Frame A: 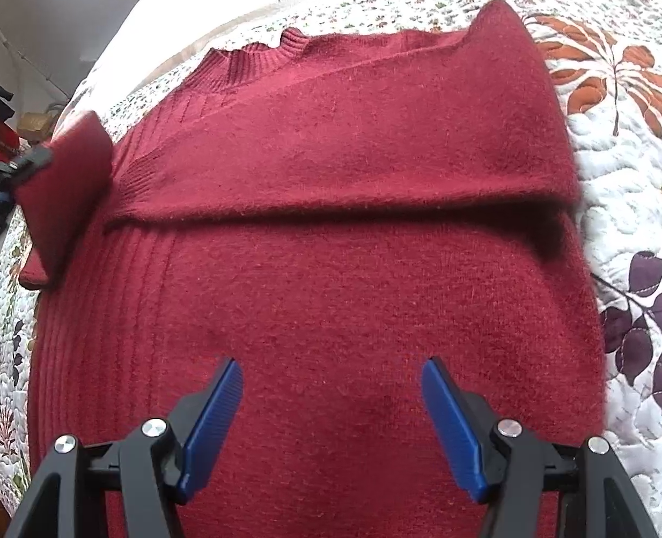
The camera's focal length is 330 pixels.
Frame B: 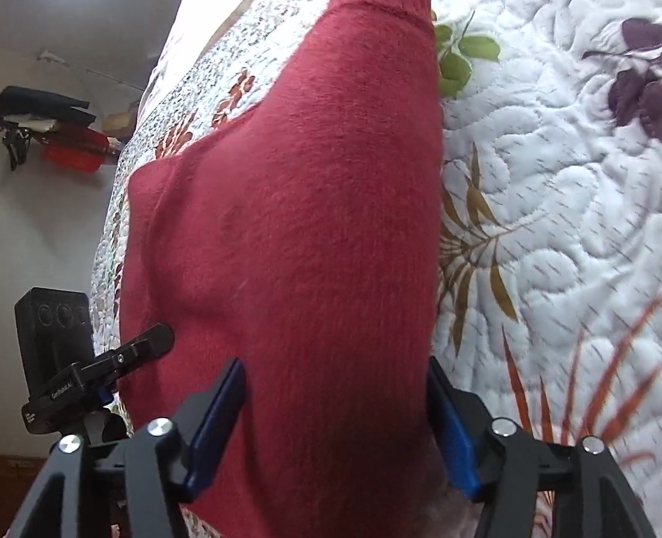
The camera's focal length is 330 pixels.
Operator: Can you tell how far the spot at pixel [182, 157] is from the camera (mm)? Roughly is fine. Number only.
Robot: 192
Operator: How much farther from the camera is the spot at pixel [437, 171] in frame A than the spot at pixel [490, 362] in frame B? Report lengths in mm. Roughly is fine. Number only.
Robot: 58
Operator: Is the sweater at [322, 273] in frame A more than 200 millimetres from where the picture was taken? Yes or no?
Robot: no
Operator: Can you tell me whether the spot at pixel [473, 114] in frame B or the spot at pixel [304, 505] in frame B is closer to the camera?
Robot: spot at pixel [304, 505] in frame B
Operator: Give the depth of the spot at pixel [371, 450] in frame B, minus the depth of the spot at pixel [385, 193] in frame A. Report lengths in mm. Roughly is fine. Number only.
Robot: -86
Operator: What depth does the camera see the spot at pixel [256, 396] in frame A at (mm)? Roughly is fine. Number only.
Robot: 159
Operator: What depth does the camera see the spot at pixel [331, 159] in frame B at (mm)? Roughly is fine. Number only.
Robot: 93
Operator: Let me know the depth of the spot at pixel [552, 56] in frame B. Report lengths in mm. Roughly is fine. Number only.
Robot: 101
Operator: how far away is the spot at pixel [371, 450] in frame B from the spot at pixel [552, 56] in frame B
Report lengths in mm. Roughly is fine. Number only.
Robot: 177
